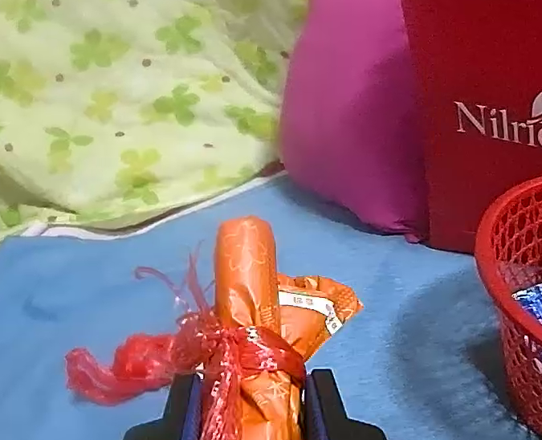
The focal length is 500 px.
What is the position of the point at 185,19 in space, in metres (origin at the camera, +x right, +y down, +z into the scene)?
(-0.189, -0.457, 1.039)

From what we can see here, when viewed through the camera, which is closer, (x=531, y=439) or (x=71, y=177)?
(x=531, y=439)

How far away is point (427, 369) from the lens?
40.7 centimetres

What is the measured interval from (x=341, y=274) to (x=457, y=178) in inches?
6.97

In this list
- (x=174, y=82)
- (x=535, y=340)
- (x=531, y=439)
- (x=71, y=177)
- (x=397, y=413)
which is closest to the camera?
(x=535, y=340)

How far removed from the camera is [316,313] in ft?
0.489

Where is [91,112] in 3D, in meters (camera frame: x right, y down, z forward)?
(-0.393, -0.244, 1.017)

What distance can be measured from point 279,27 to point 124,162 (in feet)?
1.375

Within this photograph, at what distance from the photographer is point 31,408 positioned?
0.495 meters

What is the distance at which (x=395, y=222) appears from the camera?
0.610 m

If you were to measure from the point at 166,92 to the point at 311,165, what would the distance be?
0.480m

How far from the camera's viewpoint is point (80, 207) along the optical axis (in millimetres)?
945

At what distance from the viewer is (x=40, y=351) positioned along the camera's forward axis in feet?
1.952

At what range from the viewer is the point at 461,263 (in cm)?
53.1

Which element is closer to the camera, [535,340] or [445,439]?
[535,340]

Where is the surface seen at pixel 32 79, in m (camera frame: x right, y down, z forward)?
(-0.526, -0.324, 0.975)

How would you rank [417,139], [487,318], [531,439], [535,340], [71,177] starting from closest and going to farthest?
[535,340], [531,439], [487,318], [417,139], [71,177]

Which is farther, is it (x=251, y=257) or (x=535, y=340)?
(x=535, y=340)

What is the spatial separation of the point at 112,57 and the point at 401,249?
786mm

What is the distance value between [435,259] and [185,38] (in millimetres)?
777

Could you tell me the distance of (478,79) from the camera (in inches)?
16.11

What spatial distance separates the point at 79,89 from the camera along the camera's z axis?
3.319 feet

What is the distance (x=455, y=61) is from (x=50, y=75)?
890mm
